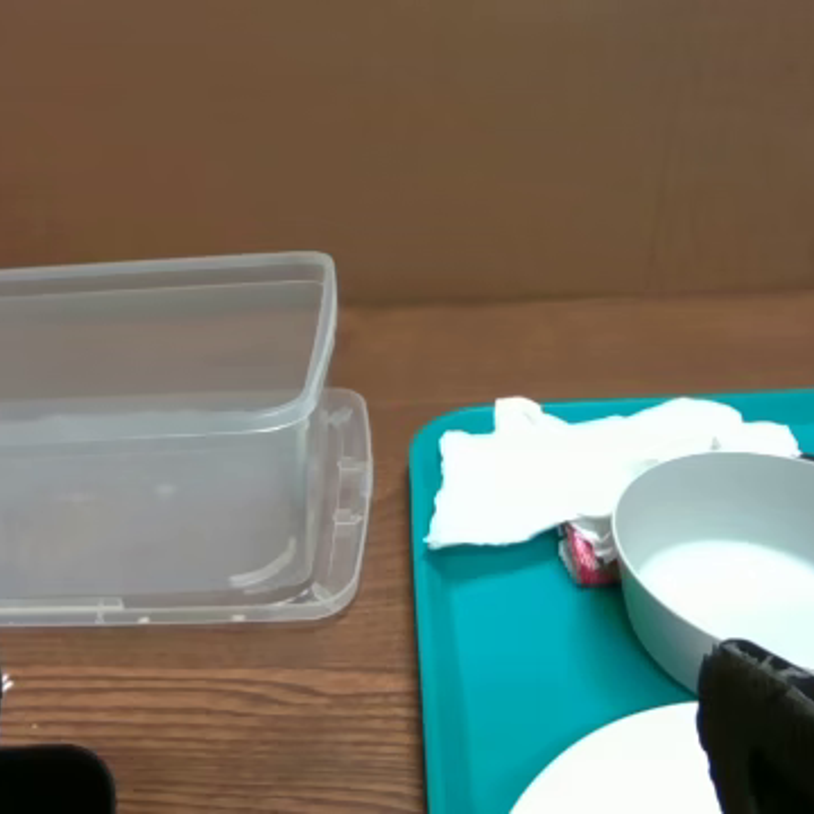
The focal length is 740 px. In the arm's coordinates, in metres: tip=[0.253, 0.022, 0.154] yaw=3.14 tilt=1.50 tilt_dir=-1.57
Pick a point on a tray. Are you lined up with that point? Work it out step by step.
Tray: pixel (539, 670)
Going straight down, the gripper lands: below the picture
Offset right in the picture ≈ 0.065 m
Offset up in the picture ≈ 0.132 m
Picture right, in the arm's axes = (cos(yaw), sin(yaw)) = (cos(3.14), sin(3.14)) = (-1.000, 0.002)
Picture up, in the arm's axes = (-sin(yaw), cos(yaw)) = (-0.002, -1.000)
Move = offset right × picture right + offset up × picture up = 0.065 × (-1.000, 0.002) + 0.132 × (-0.002, -1.000) = (-0.065, -0.132) m
New position = tip + move = (0.253, 0.022) + (-0.065, -0.132) = (0.188, -0.110) m
Length of the move = √((-0.065)² + (-0.132)²) = 0.147 m
Lined up (within 0.02 m)? 0.147 ≥ 0.02, so no
